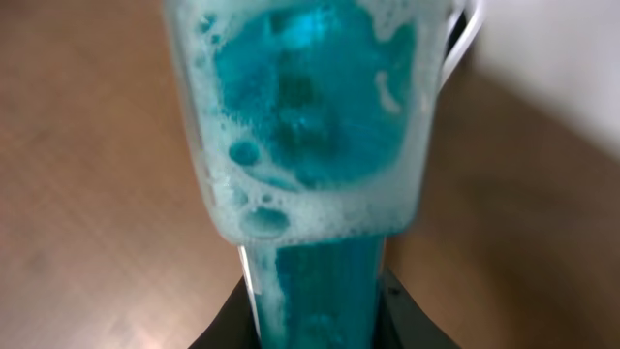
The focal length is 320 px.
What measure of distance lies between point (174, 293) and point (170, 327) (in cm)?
2.3

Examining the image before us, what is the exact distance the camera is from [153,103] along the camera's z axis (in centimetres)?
26.0

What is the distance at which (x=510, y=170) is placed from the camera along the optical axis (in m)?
0.26

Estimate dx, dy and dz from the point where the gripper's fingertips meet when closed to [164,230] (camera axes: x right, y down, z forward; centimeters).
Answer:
(-10.9, 0.9, 14.3)

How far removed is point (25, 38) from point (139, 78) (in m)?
0.11

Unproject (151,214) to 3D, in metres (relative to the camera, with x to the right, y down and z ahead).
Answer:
(-0.119, 0.032, 0.240)

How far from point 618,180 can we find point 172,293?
36.8 cm

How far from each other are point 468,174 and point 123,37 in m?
0.32

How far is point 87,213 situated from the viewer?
23.9 centimetres

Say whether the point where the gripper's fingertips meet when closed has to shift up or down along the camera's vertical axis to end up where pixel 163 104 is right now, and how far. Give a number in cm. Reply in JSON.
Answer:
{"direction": "up", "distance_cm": 9.2}

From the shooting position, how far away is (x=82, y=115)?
0.837ft

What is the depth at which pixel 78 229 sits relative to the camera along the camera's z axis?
236mm

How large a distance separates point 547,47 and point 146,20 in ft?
1.07

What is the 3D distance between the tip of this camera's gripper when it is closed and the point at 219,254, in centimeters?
15.8

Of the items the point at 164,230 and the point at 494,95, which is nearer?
the point at 164,230

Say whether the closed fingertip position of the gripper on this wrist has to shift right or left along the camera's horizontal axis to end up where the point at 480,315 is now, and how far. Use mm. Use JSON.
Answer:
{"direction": "right", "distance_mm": 130}

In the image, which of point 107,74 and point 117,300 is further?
point 107,74

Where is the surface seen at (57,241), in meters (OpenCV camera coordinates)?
(-0.187, 0.052, 0.233)

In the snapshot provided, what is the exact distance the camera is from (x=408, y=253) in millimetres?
241

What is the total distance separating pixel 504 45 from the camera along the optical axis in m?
0.25

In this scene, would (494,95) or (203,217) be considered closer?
(203,217)

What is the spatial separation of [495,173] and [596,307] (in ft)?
0.40

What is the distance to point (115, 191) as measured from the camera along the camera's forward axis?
0.797 ft

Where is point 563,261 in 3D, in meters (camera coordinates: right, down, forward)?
(0.201, 0.069, 0.244)

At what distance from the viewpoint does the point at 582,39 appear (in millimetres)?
211
